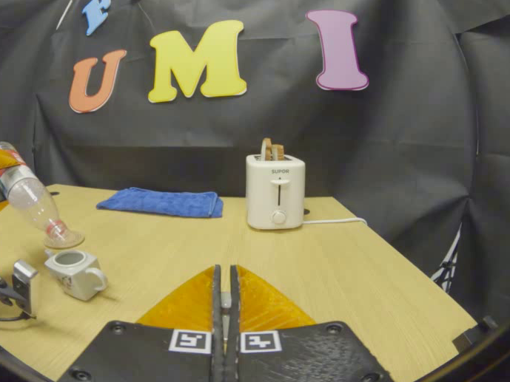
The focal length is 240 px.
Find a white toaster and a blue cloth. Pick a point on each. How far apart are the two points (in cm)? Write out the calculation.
White toaster: at (274, 176), depth: about 46.8 cm
Blue cloth: at (179, 204), depth: about 64.0 cm
Offset across the image: about 25.3 cm
Depth offset = 64.0 - 46.8 = 17.2 cm
Straight-line distance = sqrt(offset across the image^2 + depth offset^2) = sqrt(25.3^2 + 17.2^2) = 30.6 cm
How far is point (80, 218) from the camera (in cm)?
51.6
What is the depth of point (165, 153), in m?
0.769
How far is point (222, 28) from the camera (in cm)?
67.3
